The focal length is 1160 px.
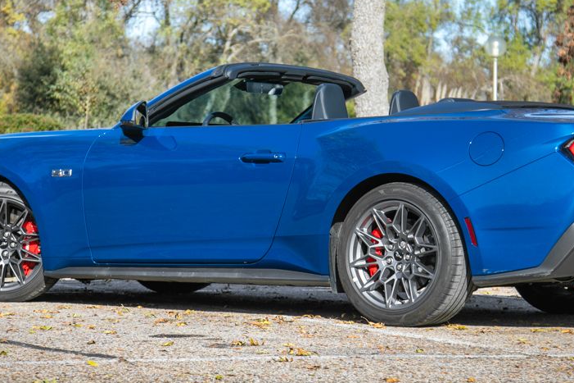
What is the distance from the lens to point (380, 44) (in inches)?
699

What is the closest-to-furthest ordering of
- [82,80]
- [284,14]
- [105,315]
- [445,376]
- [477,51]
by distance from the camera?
[445,376], [105,315], [82,80], [284,14], [477,51]

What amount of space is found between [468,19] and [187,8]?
31.1 metres

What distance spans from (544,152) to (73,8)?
51.0 metres

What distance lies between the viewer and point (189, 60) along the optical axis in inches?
2129

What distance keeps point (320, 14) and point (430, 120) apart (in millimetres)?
59128

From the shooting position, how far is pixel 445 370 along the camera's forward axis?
5004 millimetres

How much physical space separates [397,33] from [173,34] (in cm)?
2862

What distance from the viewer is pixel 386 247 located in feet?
20.9

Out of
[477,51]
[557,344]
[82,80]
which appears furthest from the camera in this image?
[477,51]

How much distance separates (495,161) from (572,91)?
43315 millimetres

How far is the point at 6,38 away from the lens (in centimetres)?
5243

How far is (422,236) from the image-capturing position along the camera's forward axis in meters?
6.27

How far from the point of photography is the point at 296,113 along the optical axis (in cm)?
768

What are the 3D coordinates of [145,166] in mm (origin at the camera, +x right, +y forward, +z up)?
(-872, 7143, 157)

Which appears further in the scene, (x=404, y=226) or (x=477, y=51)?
(x=477, y=51)

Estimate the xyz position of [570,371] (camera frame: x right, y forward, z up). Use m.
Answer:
(1.22, 4.98, -0.77)

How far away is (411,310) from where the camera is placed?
6273mm

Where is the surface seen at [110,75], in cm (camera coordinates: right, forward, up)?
(-622, 4089, 411)

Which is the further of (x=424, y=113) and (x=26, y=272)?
(x=26, y=272)

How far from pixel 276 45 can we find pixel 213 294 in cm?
4653

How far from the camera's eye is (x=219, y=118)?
753 cm

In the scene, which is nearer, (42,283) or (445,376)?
(445,376)
